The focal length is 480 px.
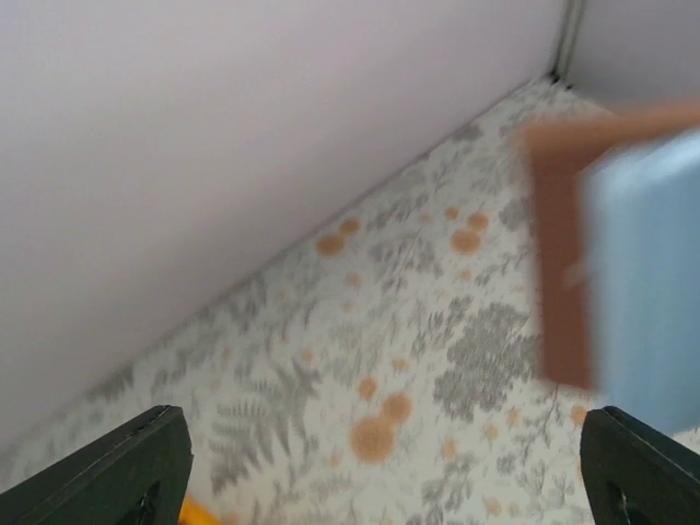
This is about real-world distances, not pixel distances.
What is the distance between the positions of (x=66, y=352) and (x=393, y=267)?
376 millimetres

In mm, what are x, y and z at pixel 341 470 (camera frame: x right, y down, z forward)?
(-7, 205, 467)

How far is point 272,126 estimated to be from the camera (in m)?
0.515

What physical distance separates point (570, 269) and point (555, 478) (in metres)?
0.384

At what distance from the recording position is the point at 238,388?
535 mm

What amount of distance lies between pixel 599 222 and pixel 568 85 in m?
0.851

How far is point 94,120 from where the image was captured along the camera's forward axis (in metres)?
0.394

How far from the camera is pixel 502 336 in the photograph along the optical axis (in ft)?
1.739

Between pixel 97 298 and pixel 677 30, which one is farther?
pixel 677 30

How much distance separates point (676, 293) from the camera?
0.396 ft

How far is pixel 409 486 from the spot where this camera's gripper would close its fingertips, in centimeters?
40.1

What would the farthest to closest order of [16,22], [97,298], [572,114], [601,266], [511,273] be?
[572,114], [511,273], [97,298], [16,22], [601,266]

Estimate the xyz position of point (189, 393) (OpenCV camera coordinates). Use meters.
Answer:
(-0.178, 0.146, 0.540)

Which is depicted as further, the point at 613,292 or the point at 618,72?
the point at 618,72

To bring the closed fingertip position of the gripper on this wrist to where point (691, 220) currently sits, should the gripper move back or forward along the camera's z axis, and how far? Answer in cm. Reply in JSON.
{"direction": "forward", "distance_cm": 1.8}

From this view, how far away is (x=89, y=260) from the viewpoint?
1.525 feet

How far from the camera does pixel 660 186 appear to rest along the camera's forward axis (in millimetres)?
108

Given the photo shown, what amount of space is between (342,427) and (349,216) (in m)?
0.297

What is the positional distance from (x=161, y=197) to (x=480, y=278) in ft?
1.223

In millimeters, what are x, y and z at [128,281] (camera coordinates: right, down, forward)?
(-232, 20, 509)

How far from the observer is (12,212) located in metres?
0.394

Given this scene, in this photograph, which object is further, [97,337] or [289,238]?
[289,238]

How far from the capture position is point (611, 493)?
78mm

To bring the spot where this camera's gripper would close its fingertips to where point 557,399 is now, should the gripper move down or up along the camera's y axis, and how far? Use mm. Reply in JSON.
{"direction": "down", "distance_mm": 108}

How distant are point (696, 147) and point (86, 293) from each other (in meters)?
0.513

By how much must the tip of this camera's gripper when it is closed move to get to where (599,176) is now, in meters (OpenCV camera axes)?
(0.054, -0.055, 0.018)

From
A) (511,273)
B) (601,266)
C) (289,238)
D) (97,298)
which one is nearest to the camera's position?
(601,266)
